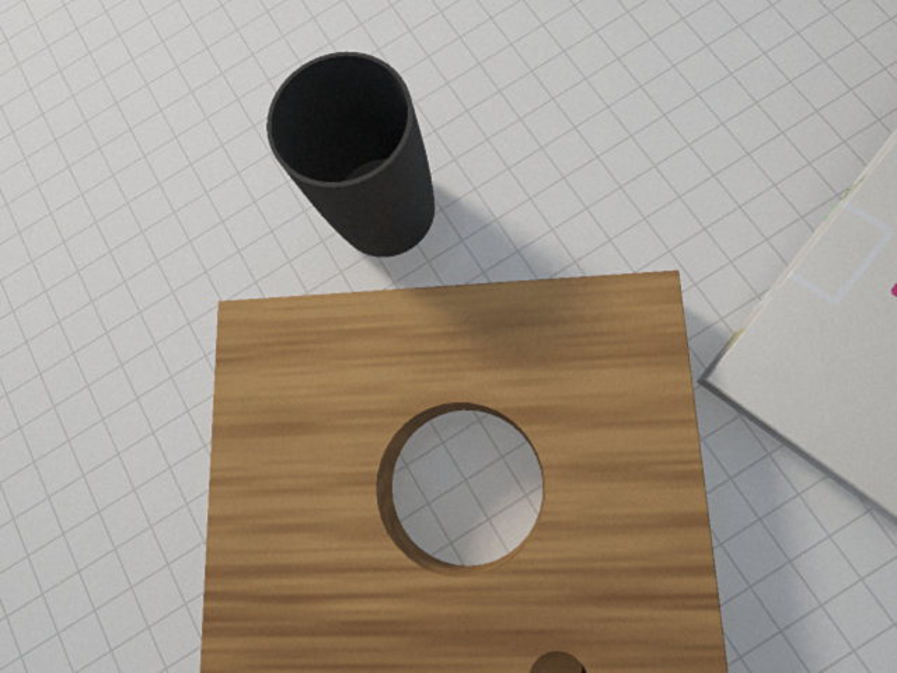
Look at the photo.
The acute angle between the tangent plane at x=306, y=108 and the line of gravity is 0 degrees.
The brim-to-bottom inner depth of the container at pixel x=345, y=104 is 4.7 centimeters.
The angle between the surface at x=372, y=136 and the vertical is 3 degrees.
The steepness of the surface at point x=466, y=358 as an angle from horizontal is 0 degrees.
